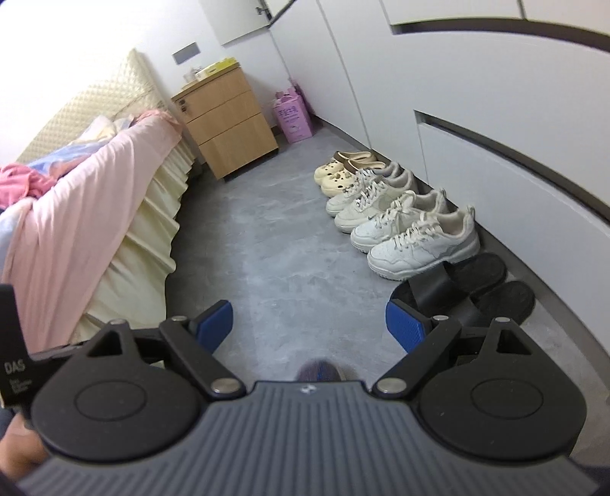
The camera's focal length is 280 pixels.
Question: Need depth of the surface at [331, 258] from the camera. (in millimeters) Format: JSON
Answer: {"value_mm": 812}

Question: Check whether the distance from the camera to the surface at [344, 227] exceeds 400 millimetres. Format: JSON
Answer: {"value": true}

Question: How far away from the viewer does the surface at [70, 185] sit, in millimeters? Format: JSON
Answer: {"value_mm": 541}

